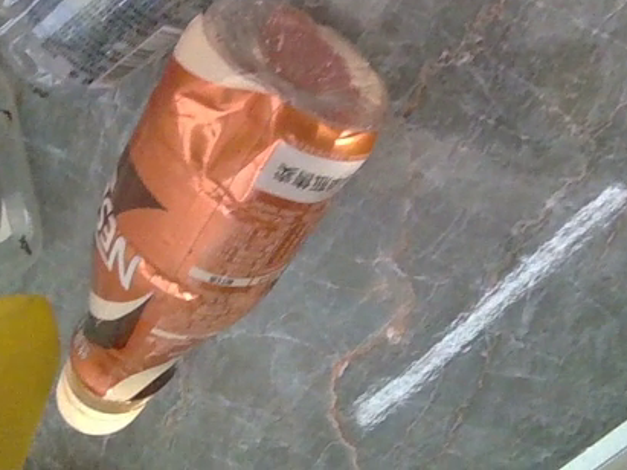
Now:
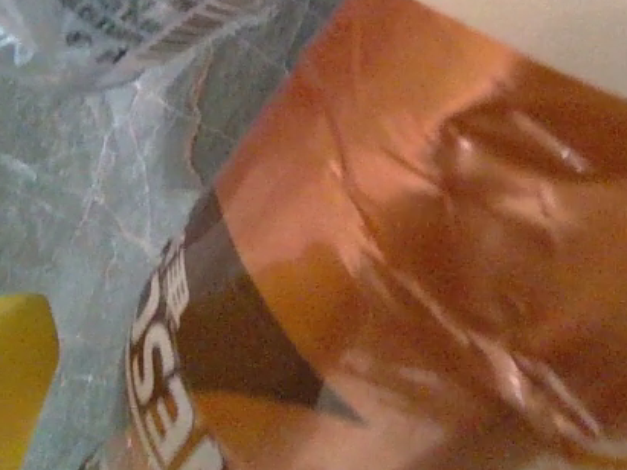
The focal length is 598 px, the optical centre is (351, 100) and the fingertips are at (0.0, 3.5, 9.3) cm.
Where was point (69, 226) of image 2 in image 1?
[82, 185]
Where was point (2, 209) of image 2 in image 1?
[46, 177]
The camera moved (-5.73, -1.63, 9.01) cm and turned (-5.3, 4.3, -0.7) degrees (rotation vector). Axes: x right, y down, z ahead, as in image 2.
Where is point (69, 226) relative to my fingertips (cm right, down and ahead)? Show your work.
In image 1: (82, 185)
Lens distortion: small
Without the rotation = (82, 185) rotated by (5.3, -4.3, 0.7) degrees = (28, 128)
Disparity in y = 128 − 226 = -98 px
Pixels from centre = 128 − 100 = 28 px
Depth = (focal length × move down − pixels from centre × move ahead) / disparity = (598 × (-1.63) − 28 × 9.01) / (-98) = (-974.74 − 252.28) / (-98) = -1227.02 / (-98) = 12.5 cm
Right of the camera = (x − centre x) × depth / focal length = (69 − 351) × 12.5 / 598 = -5.9 cm
Down from the camera = (y − centre y) × depth / focal length = (226 − 100) × 12.5 / 598 = 2.6 cm
From the fingertips = (right, down, depth) − fingertips = (-5.9, 2.6, 12.5) − (0.0, 3.5, 9.3) = (-5.9, -0.9, 3.2) cm
Between the fingers? no
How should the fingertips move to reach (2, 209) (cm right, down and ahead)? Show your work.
In image 1: (46, 177)
Lens distortion: small
Without the rotation = (46, 177) rotated by (5.3, -4.3, 0.7) degrees = (-11, 119)
Disparity in y = 119 − 209 = -90 px
Pixels from centre = 119 − 100 = 19 px
Depth = (focal length × move down − pixels from centre × move ahead) / disparity = (598 × (-1.63) − 19 × 9.01) / (-90) = (-974.74 − 171.19) / (-90) = -1145.93 / (-90) = 12.7 cm
Right of the camera = (x − centre x) × depth / focal length = (2 − 351) × 12.7 / 598 = -7.4 cm
Down from the camera = (y − centre y) × depth / focal length = (209 − 100) × 12.7 / 598 = 2.3 cm
From the fingertips = (right, down, depth) − fingertips = (-7.4, 2.3, 12.7) − (0.0, 3.5, 9.3) = (-7.4, -1.2, 3.4) cm
Between the fingers? no
